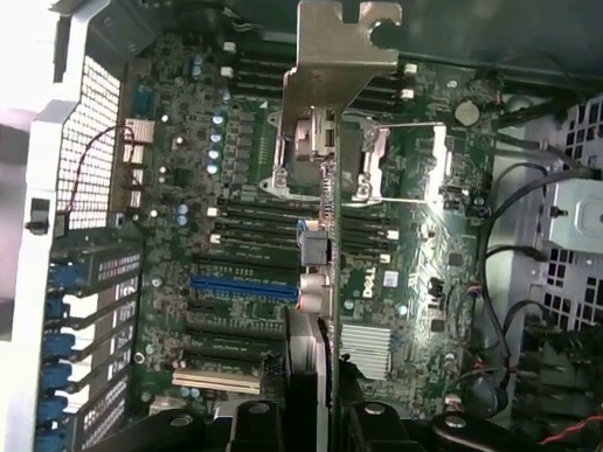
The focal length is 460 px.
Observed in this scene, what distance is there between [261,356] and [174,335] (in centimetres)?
7.6

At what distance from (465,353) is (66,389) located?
31.0 centimetres

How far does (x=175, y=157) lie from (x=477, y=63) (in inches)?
10.31

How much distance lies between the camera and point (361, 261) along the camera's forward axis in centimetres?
39.0

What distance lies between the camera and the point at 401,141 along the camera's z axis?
389mm

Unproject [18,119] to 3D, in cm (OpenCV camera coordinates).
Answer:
(-25.0, -9.4, 39.6)

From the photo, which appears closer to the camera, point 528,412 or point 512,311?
point 528,412

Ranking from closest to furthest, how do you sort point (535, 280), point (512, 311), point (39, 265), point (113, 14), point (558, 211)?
point (39, 265), point (113, 14), point (558, 211), point (512, 311), point (535, 280)

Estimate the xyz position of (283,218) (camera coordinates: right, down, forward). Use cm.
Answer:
(-1.5, -0.6, 38.7)

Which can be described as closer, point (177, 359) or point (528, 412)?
point (528, 412)

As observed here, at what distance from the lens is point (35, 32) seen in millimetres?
399

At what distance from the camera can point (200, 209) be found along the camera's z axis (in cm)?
38.5

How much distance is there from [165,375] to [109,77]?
0.244 metres

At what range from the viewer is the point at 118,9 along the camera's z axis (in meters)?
0.267

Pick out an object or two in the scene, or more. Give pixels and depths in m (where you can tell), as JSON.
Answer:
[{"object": "green board", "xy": [428, 241], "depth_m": 0.392}, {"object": "graphics card", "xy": [316, 254]}]

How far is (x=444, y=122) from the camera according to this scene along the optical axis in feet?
1.280

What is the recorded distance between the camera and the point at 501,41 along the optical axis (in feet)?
1.111

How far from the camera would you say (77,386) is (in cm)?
28.2
